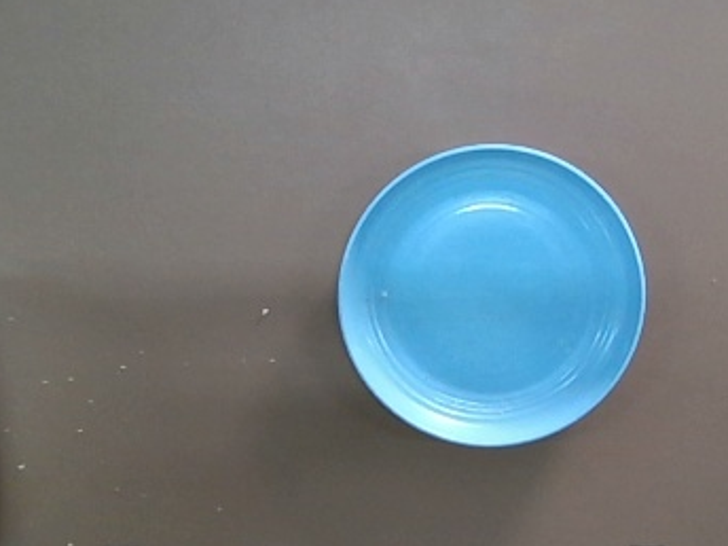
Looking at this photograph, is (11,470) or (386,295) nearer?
(386,295)

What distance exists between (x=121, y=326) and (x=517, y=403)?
0.885 feet

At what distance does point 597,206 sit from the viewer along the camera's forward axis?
20.21 inches

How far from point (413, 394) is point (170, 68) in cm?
26.5

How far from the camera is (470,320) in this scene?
0.546 m

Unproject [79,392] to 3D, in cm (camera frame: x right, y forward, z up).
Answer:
(-19.0, 57.4, -8.0)

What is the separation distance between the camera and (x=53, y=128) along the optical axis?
0.549m

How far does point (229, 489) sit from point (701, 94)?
1.370ft

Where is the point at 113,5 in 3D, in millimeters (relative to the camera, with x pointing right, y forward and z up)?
(-159, 536, 172)

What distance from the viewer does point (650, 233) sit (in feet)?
1.762

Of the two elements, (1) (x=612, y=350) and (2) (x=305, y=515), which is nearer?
(1) (x=612, y=350)

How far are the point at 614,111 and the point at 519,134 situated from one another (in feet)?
0.213

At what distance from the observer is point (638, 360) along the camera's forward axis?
55.0cm

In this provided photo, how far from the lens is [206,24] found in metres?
0.534

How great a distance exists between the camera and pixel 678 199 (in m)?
0.533

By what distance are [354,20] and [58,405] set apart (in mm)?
325

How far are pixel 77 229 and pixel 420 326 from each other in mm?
235

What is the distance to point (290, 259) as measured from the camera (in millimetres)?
554

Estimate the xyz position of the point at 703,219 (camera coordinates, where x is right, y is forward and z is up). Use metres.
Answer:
(0.229, 0.534, 0.036)

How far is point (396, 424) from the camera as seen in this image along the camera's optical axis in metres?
0.566

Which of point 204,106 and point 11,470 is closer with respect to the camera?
point 204,106
